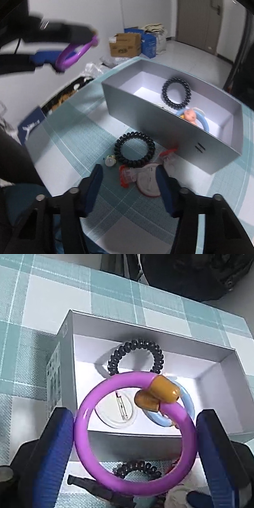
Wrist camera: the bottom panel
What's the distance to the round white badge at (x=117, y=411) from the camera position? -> Roughly 0.266 m.
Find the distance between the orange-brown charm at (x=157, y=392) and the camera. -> Roughly 0.120 m.
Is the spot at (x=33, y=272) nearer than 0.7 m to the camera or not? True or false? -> True.
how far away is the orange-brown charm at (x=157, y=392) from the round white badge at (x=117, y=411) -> Roughly 0.150 m.
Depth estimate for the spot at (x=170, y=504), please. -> Roughly 0.242 m.
